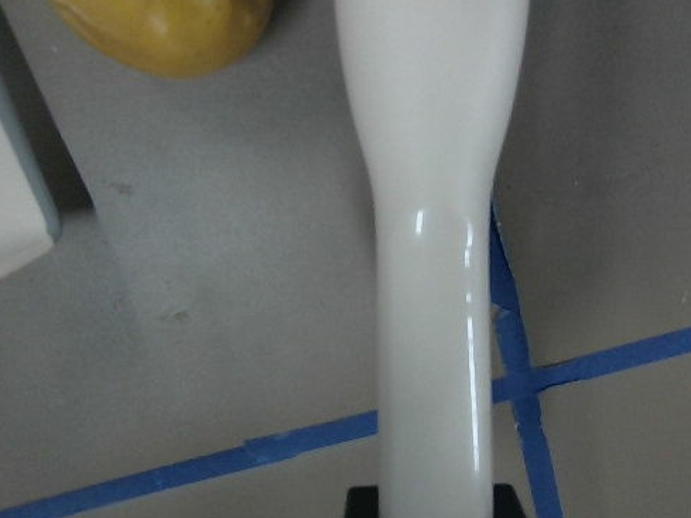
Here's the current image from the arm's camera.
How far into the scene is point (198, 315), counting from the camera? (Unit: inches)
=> Looks like 8.7 in.
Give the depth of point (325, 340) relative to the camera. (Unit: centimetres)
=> It's 22.2 cm away.
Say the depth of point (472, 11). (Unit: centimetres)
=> Around 12.8 cm.
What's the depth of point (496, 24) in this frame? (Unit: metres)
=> 0.131 m or so.
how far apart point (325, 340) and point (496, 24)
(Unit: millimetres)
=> About 124 mm apart.
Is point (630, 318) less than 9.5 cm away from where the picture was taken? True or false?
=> False.
